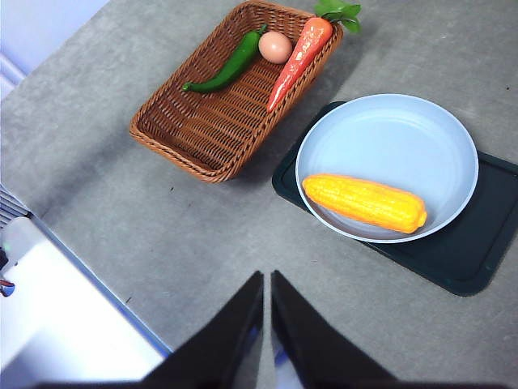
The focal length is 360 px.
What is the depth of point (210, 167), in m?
0.505
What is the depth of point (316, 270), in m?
0.413
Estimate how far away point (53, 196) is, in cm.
57.4
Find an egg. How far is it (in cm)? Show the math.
Pixel: (276, 48)
Endpoints: (275, 32), (275, 63)
Apparent size = 63 - 32 = 31 px
Physical size ~ 4.4 cm
Distance from the camera = focal length * physical size / apparent size = 360 * 4.4 / 31 = 51.1 cm
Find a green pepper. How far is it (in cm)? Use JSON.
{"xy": [247, 49], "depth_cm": 56.0}
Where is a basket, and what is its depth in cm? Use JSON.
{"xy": [207, 133], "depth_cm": 53.9}
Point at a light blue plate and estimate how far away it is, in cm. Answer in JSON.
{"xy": [398, 141], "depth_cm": 45.5}
